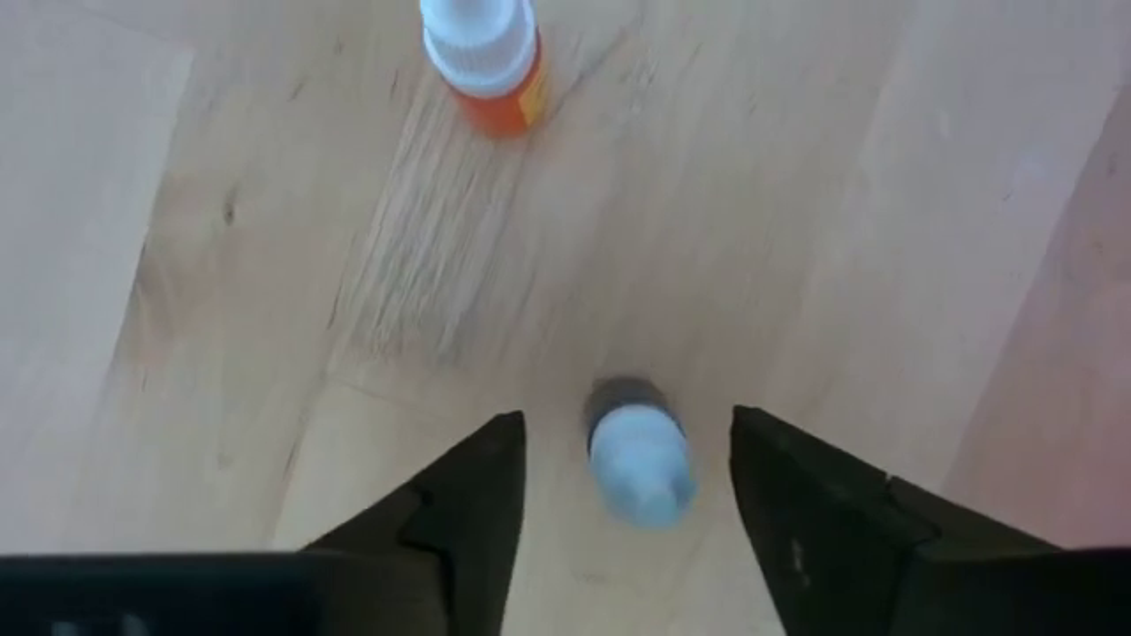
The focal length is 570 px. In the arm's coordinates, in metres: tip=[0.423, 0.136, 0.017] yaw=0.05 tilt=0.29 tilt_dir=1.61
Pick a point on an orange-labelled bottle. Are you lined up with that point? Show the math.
Orange-labelled bottle: pixel (481, 32)
Where the gripper would land: (623, 423)
Offset right in the image ≈ -0.022 m
Offset up in the image ≈ 0.062 m
Image right, in the arm's axes = (cos(yaw), sin(yaw)) = (cos(0.05), sin(0.05)) = (0.999, 0.050)
Image up, in the arm's axes = (-sin(yaw), cos(yaw)) = (-0.050, 0.999)
Move = offset right × image right + offset up × image up = -0.022 × (0.999, 0.050) + 0.062 × (-0.050, 0.999) = (-0.025, 0.061) m
Target = tip + move = (0.423, 0.136) + (-0.025, 0.061) = (0.398, 0.197) m
Length of the move = √((-0.025)² + 0.061²) = 0.066 m
Lined up (within 0.02 m)? 0.066 ≥ 0.02, so no
